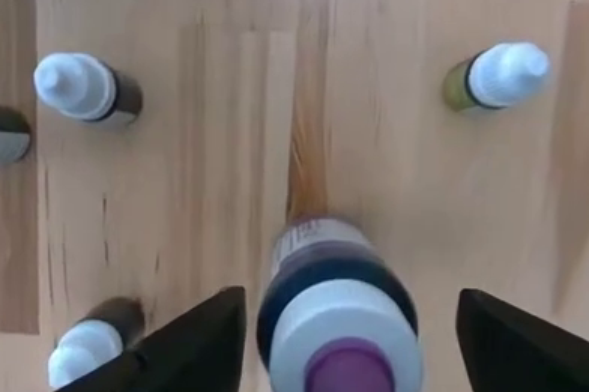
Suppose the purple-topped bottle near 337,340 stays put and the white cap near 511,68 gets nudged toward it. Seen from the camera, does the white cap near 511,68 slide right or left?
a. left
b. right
a. left
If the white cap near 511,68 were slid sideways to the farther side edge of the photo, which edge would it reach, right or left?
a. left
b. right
a. left
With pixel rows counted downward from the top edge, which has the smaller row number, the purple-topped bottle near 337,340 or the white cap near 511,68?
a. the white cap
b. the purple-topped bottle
a. the white cap
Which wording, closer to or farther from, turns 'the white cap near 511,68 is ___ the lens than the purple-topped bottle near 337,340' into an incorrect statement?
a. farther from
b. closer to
b. closer to
